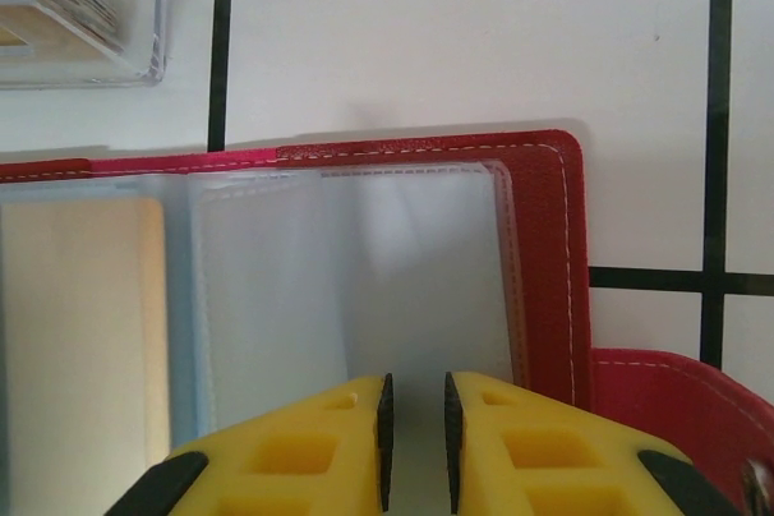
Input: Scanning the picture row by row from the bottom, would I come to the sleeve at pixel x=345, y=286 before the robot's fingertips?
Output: No.
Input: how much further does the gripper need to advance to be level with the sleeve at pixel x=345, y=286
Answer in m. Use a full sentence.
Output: To be level with the sleeve at pixel x=345, y=286, the gripper must still advance 0.01 meters.
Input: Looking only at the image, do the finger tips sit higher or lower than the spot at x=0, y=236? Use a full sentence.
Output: The finger tips are lower in the image.
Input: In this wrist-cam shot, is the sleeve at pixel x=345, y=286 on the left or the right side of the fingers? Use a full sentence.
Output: Aligning the TCP with the sleeve at pixel x=345, y=286 requires a shift to the left.
